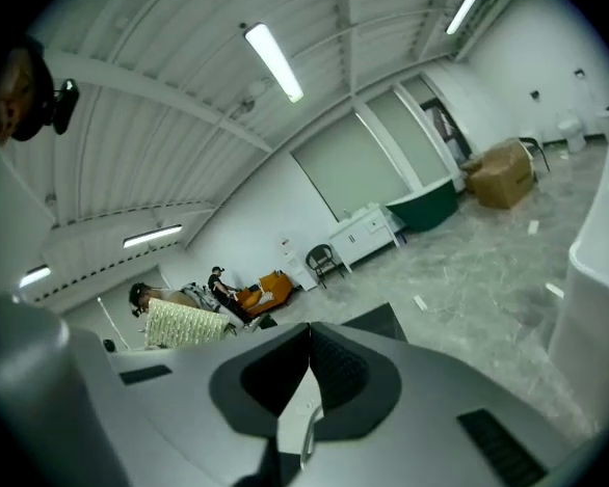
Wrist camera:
I'd like the distance from the camera to point [236, 230]. Roughly is fine. Use a full sentence.
The camera sees point [236, 230] at a depth of 3.7 meters.
Which has the lower depth value, point [422, 335] or point [208, 169]? Use a full sentence.
Looking at point [422, 335] and point [208, 169], the camera sits closer to point [422, 335].
Does point [222, 251] lie farther from the camera than point [316, 319]? (Y/N)
Y
Could you check if point [334, 233] is closer to the camera than 4 meters? (Y/N)
Y
What is the distance between point [422, 335] and point [222, 251], measured point to point? Roughly is fine. Use a full sentence.
The direct distance between point [422, 335] and point [222, 251] works out to 4.3 meters.
